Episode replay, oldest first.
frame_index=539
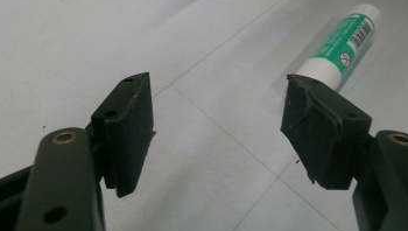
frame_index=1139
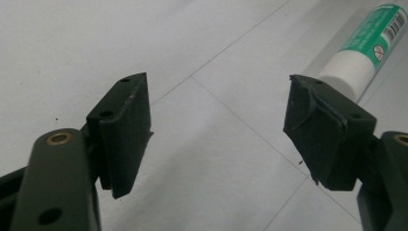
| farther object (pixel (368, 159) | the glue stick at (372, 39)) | The glue stick at (372, 39) |
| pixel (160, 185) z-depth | 12.8 cm |
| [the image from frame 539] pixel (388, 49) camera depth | 19.6 cm |
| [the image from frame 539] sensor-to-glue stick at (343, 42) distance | 16.3 cm |
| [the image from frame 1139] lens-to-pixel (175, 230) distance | 11.9 cm |
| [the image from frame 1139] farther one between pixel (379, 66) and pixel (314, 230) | Pixel (379, 66) |
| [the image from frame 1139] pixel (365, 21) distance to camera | 16.6 cm |
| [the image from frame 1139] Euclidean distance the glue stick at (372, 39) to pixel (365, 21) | 2.3 cm |
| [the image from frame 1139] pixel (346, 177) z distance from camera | 8.2 cm |
